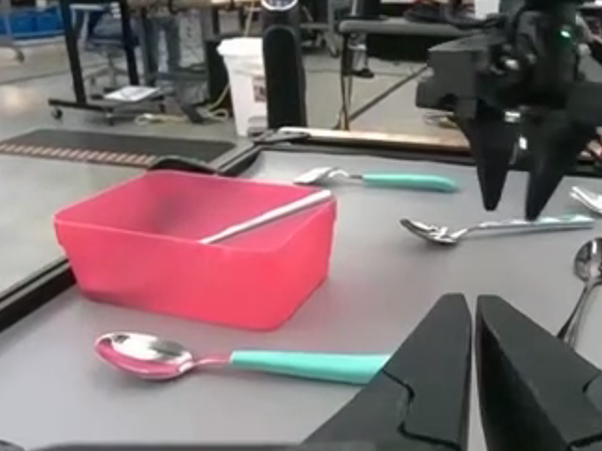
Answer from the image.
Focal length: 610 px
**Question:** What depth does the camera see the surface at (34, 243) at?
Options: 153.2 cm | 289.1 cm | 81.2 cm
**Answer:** 289.1 cm

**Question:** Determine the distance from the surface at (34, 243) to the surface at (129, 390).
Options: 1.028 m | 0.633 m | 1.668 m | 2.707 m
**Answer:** 2.707 m

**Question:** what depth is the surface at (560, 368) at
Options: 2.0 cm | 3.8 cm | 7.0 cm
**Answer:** 7.0 cm

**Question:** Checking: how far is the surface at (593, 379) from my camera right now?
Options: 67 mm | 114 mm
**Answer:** 67 mm

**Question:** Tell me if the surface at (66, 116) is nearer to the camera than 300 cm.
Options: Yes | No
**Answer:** No

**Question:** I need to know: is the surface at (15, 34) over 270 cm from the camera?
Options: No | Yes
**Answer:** Yes

